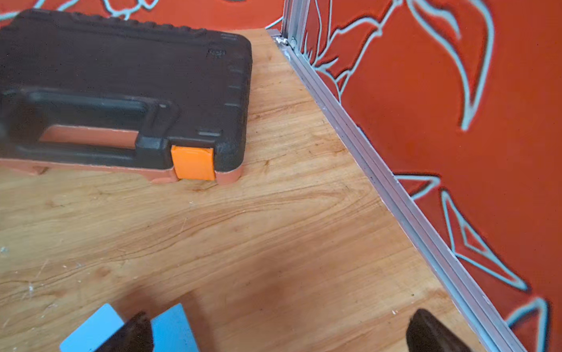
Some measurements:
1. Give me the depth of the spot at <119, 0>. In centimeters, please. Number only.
40.1
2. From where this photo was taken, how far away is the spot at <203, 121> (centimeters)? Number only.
23.9
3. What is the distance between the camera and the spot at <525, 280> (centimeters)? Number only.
25.2
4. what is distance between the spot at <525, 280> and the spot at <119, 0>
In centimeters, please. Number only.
60.0
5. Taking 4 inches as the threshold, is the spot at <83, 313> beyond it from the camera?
Yes
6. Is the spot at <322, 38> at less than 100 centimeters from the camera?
Yes
